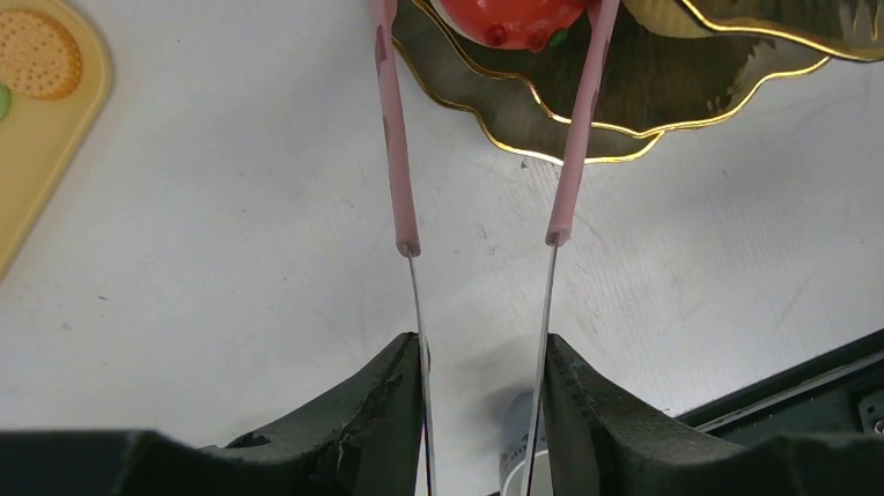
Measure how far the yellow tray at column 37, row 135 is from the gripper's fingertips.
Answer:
13 inches.
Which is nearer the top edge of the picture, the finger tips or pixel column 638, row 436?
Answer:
The finger tips.
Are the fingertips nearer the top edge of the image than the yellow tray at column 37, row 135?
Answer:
No.
